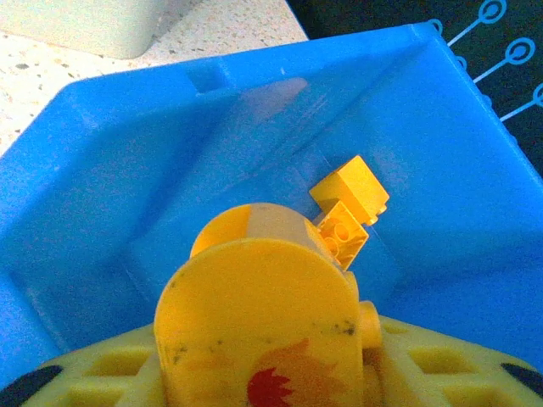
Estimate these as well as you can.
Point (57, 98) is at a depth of 0.062 m.
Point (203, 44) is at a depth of 0.246 m.
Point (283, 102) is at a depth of 0.119 m.
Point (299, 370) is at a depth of 0.064 m.
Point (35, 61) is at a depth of 0.174 m.
